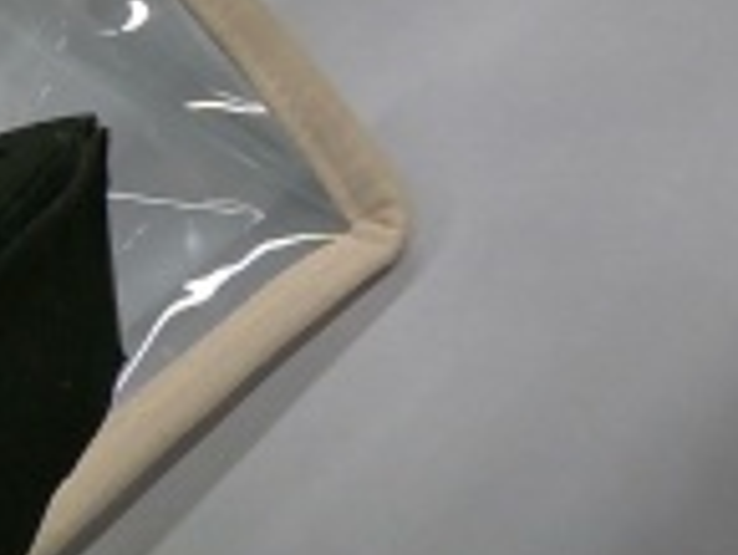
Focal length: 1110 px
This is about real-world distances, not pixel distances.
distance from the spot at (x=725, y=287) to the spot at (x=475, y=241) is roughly 0.042 metres
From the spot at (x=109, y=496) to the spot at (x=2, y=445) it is 0.080 metres.
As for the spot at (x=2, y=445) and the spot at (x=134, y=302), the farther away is the spot at (x=134, y=302).
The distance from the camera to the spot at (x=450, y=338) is 0.176 metres.
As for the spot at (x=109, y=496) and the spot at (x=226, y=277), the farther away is the spot at (x=226, y=277).
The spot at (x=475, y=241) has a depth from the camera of 0.187 metres.
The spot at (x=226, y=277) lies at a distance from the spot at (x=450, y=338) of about 0.041 metres.
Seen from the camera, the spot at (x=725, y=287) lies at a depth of 0.173 metres.
